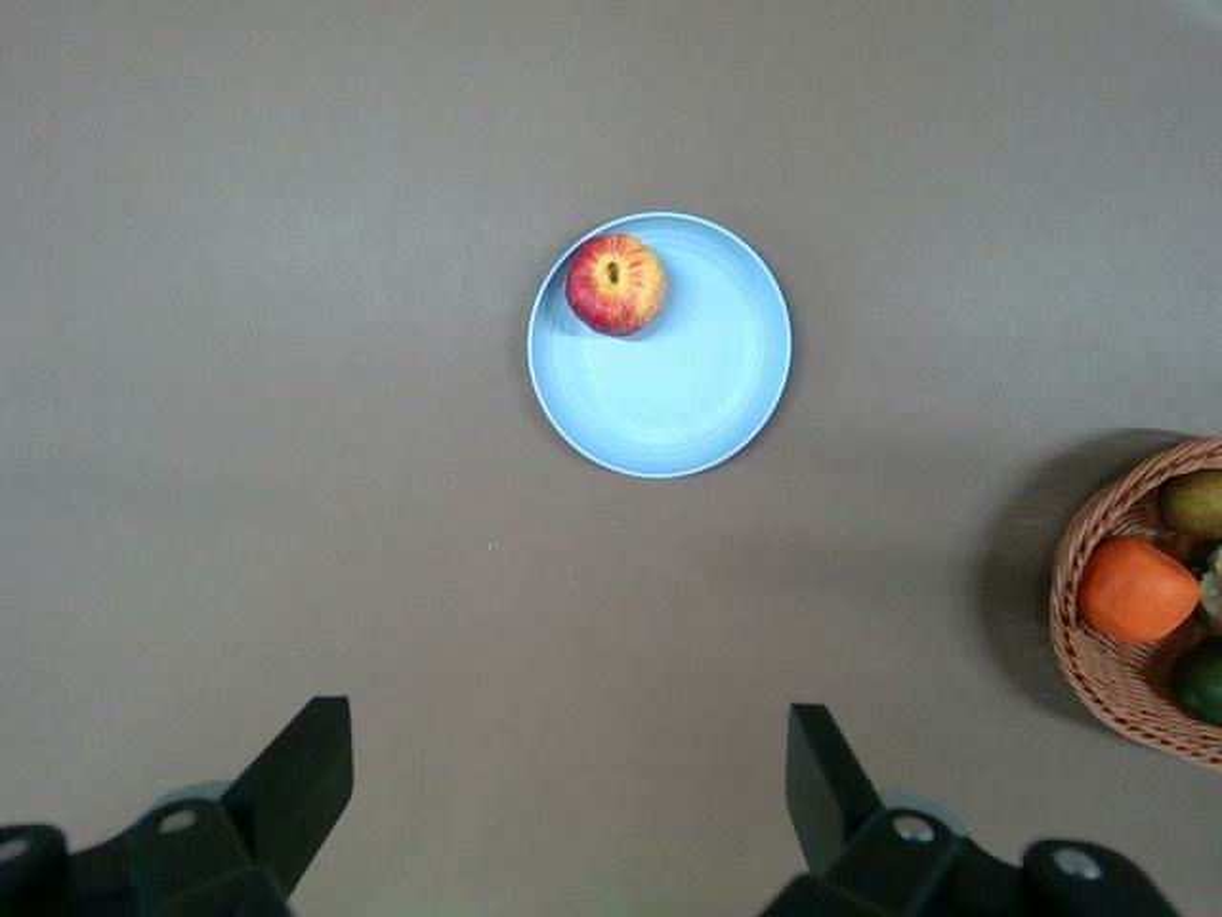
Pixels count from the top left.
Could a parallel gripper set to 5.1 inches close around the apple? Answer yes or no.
yes
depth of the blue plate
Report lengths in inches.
23.1 inches
